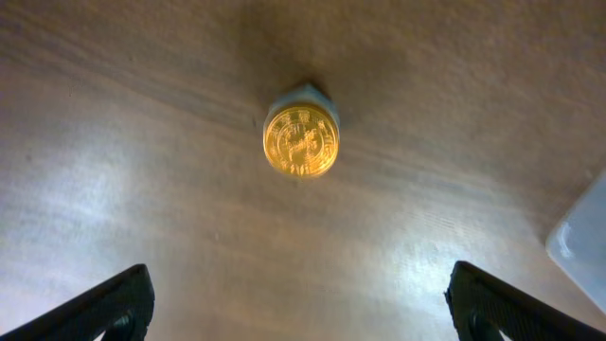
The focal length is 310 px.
| the small gold-lidded jar width (real) (meters) | 0.038 |
| the small gold-lidded jar camera distance (meters) | 0.155 |
